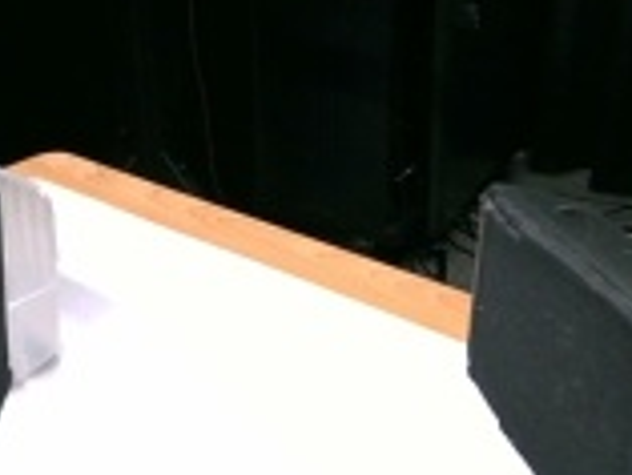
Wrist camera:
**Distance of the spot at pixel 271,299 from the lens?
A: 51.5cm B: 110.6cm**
A

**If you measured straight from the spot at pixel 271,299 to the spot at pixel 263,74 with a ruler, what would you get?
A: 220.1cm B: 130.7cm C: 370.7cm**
B

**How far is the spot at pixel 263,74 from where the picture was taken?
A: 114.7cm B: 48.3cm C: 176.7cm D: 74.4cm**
C

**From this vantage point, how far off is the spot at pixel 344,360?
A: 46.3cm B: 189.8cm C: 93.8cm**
A

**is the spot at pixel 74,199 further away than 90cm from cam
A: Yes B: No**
B

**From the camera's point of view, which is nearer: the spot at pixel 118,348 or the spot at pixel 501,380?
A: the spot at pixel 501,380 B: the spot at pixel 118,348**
A

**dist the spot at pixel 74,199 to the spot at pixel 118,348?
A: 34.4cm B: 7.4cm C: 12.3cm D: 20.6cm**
D

